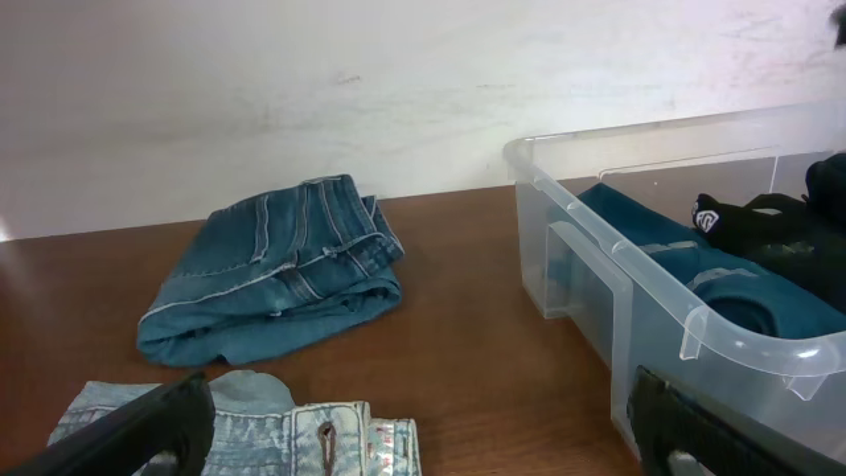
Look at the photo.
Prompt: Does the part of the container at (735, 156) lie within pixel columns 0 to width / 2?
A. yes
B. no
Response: B.

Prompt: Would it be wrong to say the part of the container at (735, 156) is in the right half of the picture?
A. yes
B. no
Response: B.

